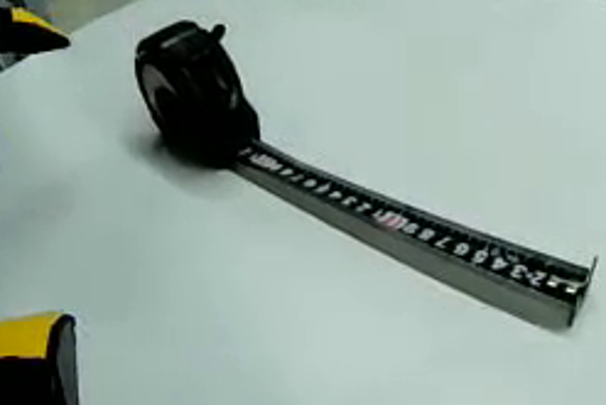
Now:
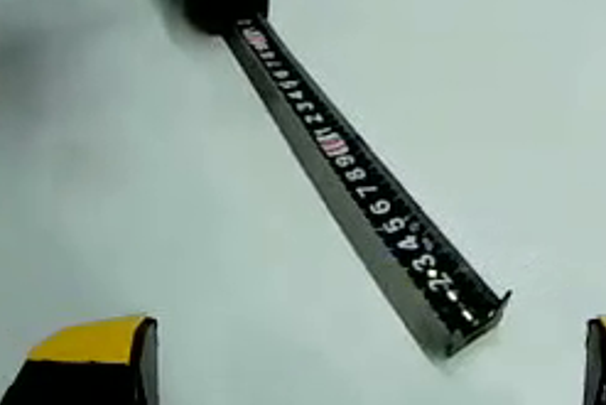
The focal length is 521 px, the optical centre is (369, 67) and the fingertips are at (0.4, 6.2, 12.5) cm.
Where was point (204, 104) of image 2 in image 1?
[238, 228]
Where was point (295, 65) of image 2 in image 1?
[317, 172]
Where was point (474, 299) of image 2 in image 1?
[570, 277]
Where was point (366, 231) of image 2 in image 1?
[460, 271]
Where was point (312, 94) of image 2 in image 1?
[349, 190]
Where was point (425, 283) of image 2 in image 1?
[529, 283]
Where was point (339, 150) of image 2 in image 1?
[401, 223]
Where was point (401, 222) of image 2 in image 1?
[483, 252]
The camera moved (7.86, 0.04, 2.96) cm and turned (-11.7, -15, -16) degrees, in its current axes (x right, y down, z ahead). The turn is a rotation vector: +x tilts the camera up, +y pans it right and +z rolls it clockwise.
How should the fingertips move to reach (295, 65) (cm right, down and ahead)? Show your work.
Same point in image 1: (317, 172)
Lens distortion: small
With the camera's turn undone = (317, 172) rotated by (11.7, 15, 16) degrees = (441, 66)
Shift in x = 441 - 295 = 146 px
Pixels from centre = 441 - 369 = 72 px
Depth = (focal length · move right - pixels from centre · move ahead) / shift = (521 · 7.86 - 72 · 2.96) / 146 = (4095.06 - 213.12) / 146 = 3881.94 / 146 = 26.6 cm
Right of the camera = (x - centre x) · depth / focal length = (295 - 369) · 26.6 / 521 = -3.8 cm
Down from the camera = (y - centre y) · depth / focal length = (65 - 67) · 26.6 / 521 = -0.1 cm
Offset = (right, down, depth) - fingertips = (-3.8, -0.1, 26.6) - (0.4, 6.2, 12.5) = (-4.2, -6.3, 14.1) cm
If I closed now, would that point be between the fingertips? no
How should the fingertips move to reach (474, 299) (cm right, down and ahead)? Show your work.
Same point in image 1: (570, 277)
Lens distortion: significant, but it mostly cancels in the depth
With the camera's turn undone = (570, 277) rotated by (11.7, 15, 16) degrees = (665, 249)
Shift in x = 665 - 474 = 191 px
Pixels from centre = 665 - 369 = 296 px
Depth = (focal length · move right - pixels from centre · move ahead) / shift = (521 · 7.86 - 296 · 2.96) / 191 = (4095.06 - 876.16) / 191 = 3218.9 / 191 = 16.9 cm
Right of the camera ≈ 3.7 cm
Down from the camera ≈ 8.2 cm
Offset = (right, down, depth) - fingertips = (3.7, 8.2, 16.9) - (0.4, 6.2, 12.5) = (3.3, 2.0, 4.4) cm
If I closed now, would that point be between the fingertips? no
